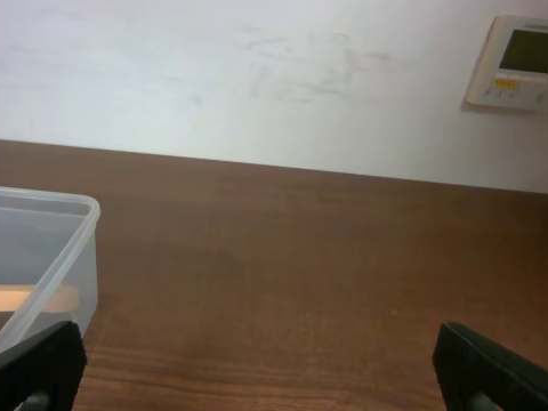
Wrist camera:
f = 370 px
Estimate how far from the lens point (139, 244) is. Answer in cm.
about 40.1 cm
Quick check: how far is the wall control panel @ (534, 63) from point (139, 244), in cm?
about 60.5 cm
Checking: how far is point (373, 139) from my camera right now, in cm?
about 61.8 cm
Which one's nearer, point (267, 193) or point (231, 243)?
point (231, 243)
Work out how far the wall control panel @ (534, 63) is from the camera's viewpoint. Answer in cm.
about 55.4 cm
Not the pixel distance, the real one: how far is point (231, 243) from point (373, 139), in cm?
about 32.6 cm
